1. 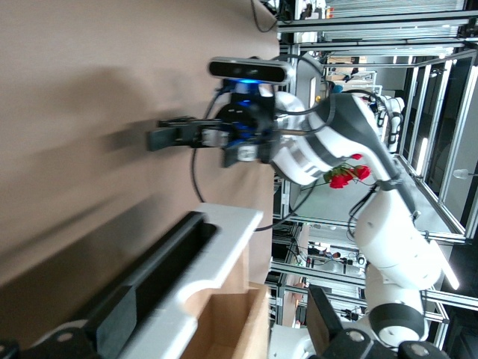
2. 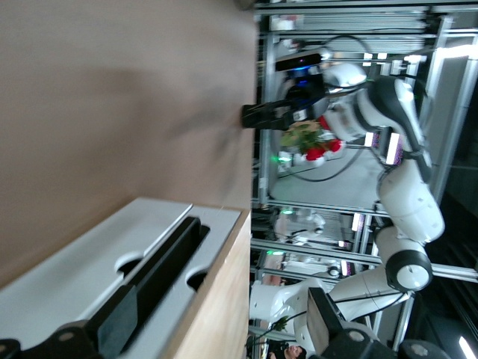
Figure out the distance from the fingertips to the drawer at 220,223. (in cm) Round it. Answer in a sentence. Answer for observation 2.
The gap from the gripper tips to the drawer at 220,223 is around 24 centimetres.

